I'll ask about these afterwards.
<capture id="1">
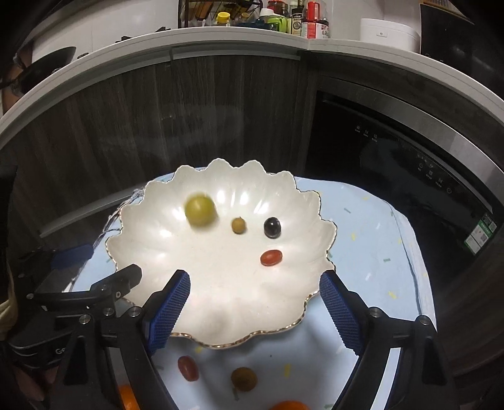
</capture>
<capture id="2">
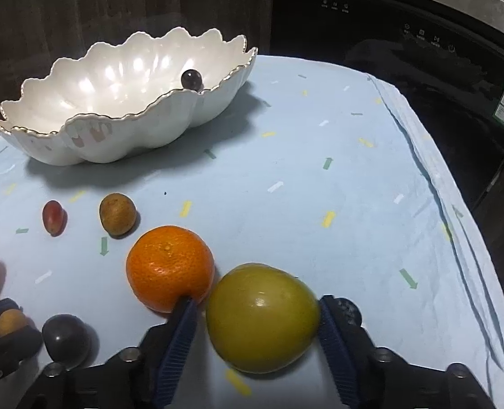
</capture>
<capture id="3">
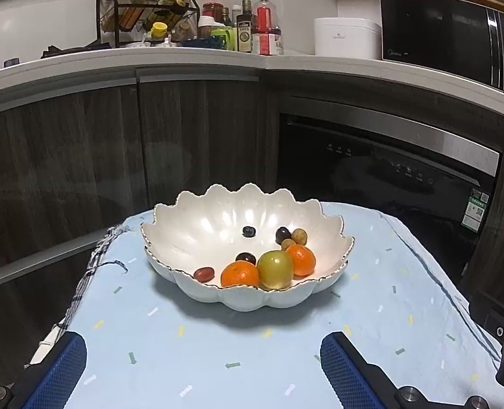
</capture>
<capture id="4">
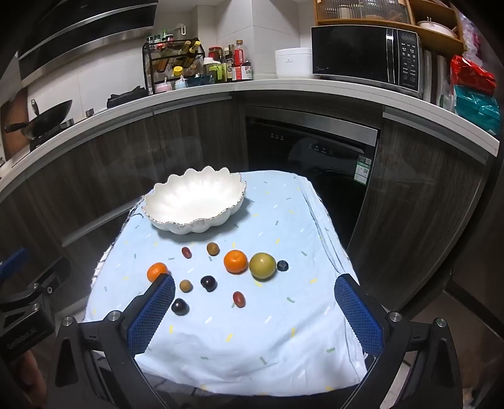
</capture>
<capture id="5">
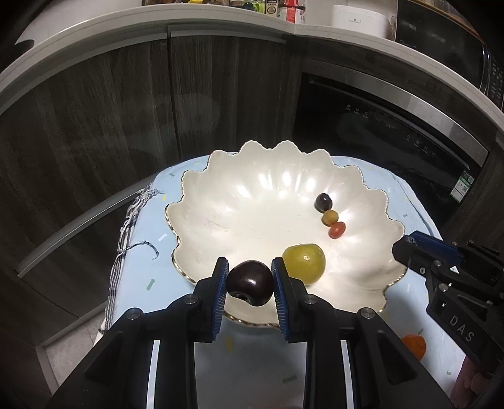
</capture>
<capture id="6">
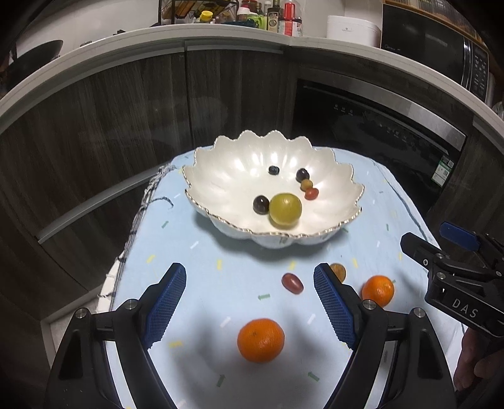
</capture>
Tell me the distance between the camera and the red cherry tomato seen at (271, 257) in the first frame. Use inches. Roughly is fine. 10 inches.
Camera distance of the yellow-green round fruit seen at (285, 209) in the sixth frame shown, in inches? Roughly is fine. 10 inches.
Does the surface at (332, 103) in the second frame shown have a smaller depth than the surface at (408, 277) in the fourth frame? Yep.
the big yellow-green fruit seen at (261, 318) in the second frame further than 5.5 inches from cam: Nope.
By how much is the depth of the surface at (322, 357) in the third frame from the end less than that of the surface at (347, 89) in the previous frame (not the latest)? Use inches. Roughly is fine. 8 inches.
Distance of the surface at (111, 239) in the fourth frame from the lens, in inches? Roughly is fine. 27 inches.
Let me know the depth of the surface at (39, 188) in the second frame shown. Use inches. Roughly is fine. 8 inches.
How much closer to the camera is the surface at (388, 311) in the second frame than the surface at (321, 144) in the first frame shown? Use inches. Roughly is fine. 16 inches.
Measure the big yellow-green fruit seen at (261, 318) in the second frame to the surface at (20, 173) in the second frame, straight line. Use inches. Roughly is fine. 11 inches.
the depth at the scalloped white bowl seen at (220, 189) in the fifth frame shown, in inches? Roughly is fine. 11 inches.
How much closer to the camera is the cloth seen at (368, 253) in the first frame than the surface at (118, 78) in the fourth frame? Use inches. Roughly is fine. 18 inches.
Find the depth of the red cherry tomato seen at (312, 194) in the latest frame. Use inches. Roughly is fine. 13 inches.
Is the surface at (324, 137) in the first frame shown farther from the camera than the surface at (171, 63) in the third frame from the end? Nope.
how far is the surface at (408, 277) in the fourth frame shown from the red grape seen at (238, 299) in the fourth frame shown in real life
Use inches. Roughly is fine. 23 inches.
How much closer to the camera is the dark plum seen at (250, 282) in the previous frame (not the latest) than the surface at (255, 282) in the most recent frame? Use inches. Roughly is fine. 5 inches.
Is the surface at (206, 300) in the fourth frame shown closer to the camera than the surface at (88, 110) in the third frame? Yep.
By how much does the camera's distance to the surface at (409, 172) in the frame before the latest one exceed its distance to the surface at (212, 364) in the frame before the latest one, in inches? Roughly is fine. 10 inches.
